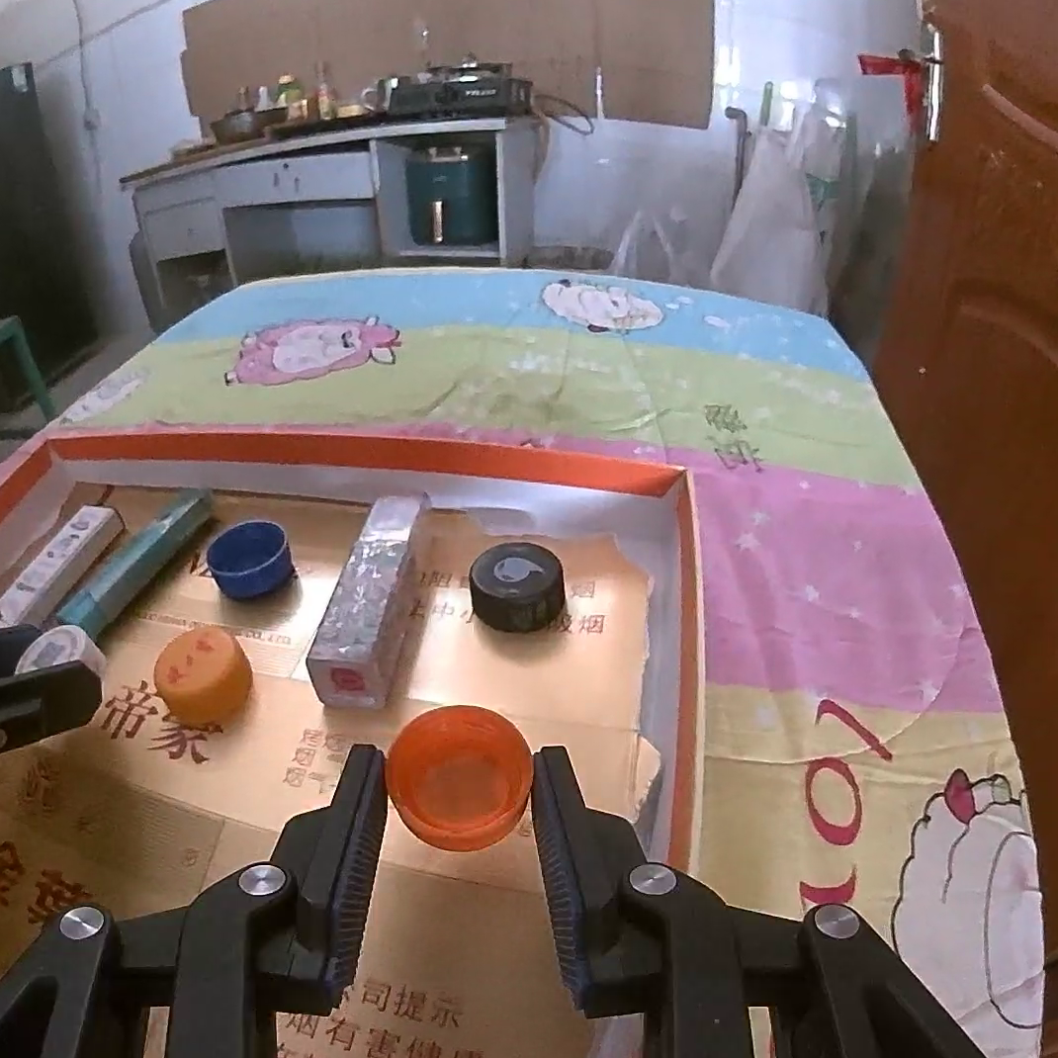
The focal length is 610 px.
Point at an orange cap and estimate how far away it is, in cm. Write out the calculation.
Location: (461, 791)
Edges: (459, 705), (459, 852)
Size in the image = 852 - 705 = 147 px
Real size ≈ 3.0 cm
Distance = focal length · real size / size in the image = 610 · 3.0 / 147 = 12.4 cm
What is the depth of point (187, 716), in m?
0.165
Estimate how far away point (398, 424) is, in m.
0.281
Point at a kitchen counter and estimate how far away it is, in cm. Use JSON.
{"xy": [316, 175], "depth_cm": 126.0}
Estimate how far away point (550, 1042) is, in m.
0.109
